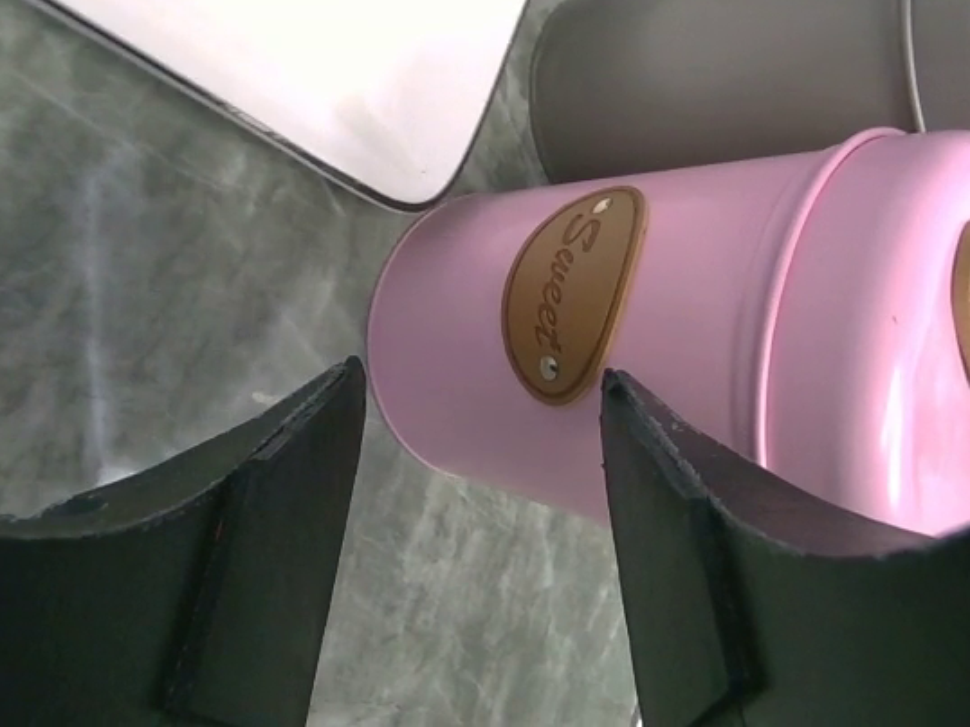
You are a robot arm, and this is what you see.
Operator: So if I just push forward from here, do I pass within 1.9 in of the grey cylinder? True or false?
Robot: false
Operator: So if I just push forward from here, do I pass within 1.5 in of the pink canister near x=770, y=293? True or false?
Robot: false
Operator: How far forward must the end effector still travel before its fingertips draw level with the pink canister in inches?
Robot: about 0.3 in
